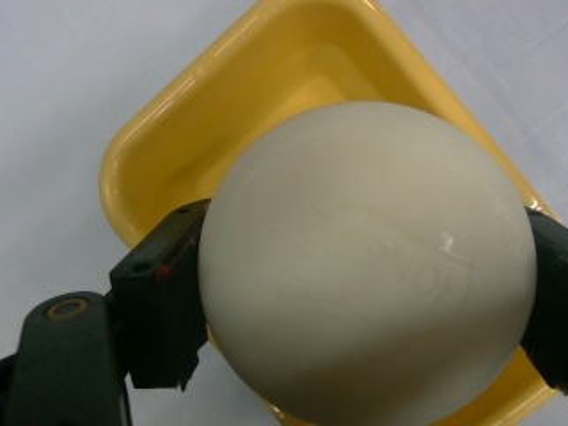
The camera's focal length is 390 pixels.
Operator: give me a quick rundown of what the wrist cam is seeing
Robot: A smooth, off-white round object with faint raised markings is between the dark gripper's fingers. Behind it is a yellow container with rounded corners, resting on a pale surface.
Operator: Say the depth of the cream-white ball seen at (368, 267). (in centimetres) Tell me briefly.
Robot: About 6.5 cm.
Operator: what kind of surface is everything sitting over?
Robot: A plain whitish-grey surface
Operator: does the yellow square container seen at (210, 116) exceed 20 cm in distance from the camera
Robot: no
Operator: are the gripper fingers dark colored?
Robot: Yes, the fingers are dark, close to black.
